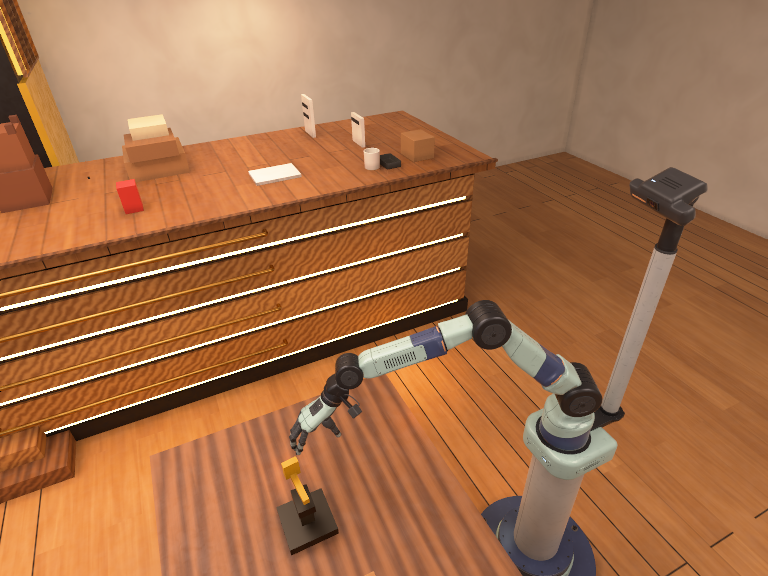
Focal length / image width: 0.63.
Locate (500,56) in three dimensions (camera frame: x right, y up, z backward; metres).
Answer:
(1.120, 2.225, -4.731)

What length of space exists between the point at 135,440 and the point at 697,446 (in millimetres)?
2805

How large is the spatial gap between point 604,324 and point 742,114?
2285 millimetres

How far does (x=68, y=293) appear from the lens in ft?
6.983

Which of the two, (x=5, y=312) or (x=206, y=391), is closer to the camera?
(x=5, y=312)

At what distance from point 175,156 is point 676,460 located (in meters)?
2.936

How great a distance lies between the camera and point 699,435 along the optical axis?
8.069 ft

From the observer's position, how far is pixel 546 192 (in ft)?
15.861

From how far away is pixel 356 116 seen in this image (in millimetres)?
2894

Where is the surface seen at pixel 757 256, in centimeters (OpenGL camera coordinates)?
(288.0, 24.3, -379.6)

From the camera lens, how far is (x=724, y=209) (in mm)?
4249

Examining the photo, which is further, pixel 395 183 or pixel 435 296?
pixel 435 296

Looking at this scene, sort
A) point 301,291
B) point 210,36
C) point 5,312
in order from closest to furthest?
point 5,312, point 301,291, point 210,36

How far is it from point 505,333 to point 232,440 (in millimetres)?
921

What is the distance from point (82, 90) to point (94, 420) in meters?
2.345

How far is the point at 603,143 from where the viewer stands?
5212 mm

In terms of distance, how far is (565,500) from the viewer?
63.88 inches

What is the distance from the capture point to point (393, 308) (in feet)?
9.868

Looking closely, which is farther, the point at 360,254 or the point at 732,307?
the point at 732,307

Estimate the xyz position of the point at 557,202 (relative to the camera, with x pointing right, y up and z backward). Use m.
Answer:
(1.638, 0.807, -4.647)

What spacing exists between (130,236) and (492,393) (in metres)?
1.960

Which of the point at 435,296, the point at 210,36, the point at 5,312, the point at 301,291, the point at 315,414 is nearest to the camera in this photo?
the point at 315,414

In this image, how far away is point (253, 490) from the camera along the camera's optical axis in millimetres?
1409
